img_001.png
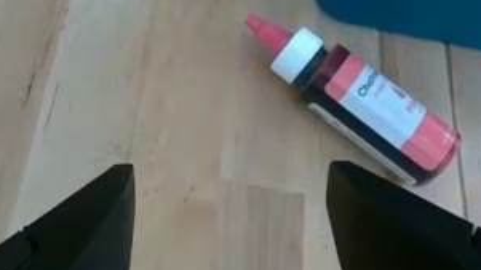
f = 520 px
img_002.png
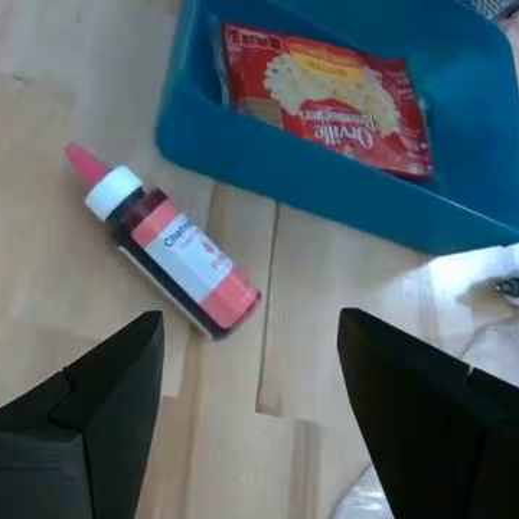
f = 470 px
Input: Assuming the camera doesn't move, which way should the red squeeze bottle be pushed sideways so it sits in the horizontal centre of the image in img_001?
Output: Left
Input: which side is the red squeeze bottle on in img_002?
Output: Left
